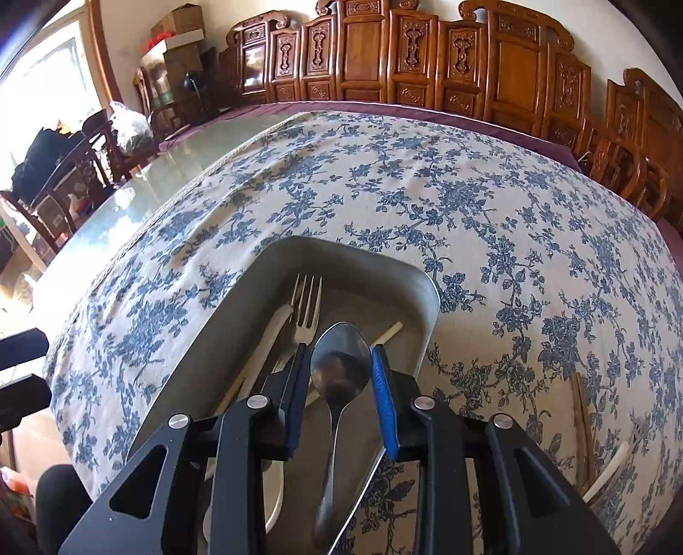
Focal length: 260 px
How far is the point at x=377, y=317 from me, looking through this camera in metres? Leave out the unit.
Answer:
0.194
distance from the point at x=555, y=211 to the point at x=284, y=360 in metres? Leave out the unit.
Answer:
0.391
In three-dimensional space, how far apart are the point at x=153, y=453 and the point at x=193, y=118 in metres? Leave out the unit.
Answer:
1.857
Looking at this photo, is the point at x=220, y=85 farther from the camera than the point at x=511, y=206?
Answer:
yes
Figure out the depth difference between the point at x=555, y=211 and the closer point at x=153, y=453
I need it in metres. Leave out the unit.
Answer:
0.217
Seen from the camera, which is farther off, the point at x=284, y=360 or the point at x=193, y=118?
Answer:
point at x=193, y=118
How distant is the point at x=511, y=206 from the point at x=377, y=317 in metres? Leave out the unit.
Answer:
0.245
